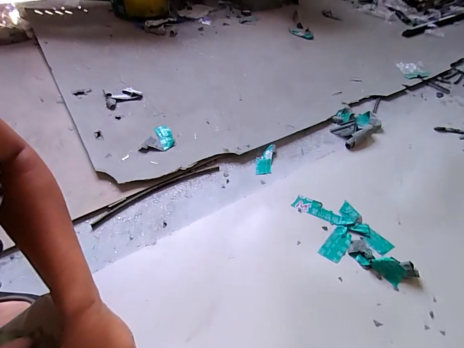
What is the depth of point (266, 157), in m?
0.706
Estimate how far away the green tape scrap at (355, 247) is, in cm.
56.1
